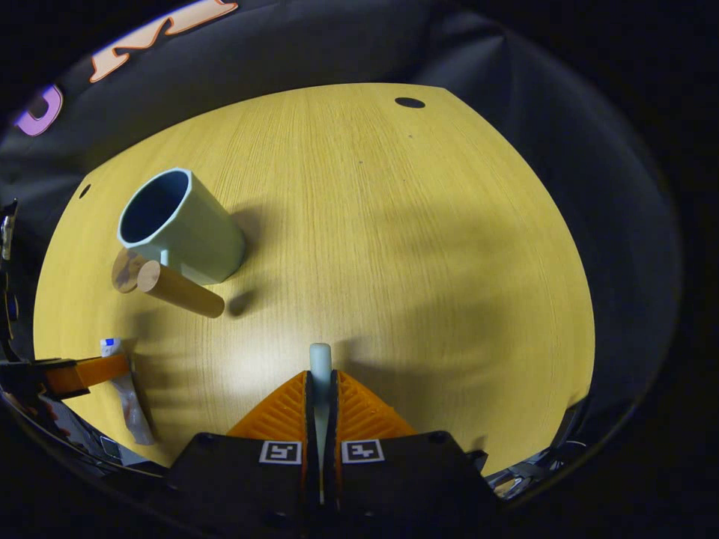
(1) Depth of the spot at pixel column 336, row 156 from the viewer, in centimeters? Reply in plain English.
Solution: Looking through the camera, the spot at pixel column 336, row 156 is about 26.5 cm away.
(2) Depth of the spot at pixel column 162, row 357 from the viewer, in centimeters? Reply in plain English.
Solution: Looking through the camera, the spot at pixel column 162, row 357 is about 16.6 cm away.
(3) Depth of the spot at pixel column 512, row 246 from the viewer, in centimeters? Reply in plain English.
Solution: Looking through the camera, the spot at pixel column 512, row 246 is about 22.0 cm away.
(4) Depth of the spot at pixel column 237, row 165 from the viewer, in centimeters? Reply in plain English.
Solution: Looking through the camera, the spot at pixel column 237, row 165 is about 26.2 cm away.
